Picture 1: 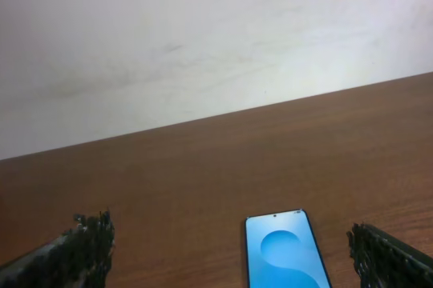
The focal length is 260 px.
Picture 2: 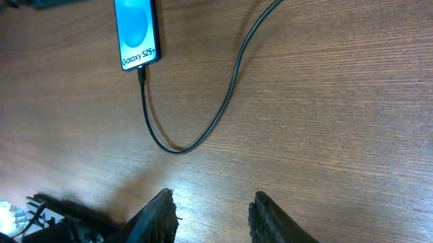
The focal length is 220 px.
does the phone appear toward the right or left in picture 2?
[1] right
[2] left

2

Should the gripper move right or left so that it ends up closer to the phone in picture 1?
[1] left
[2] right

2

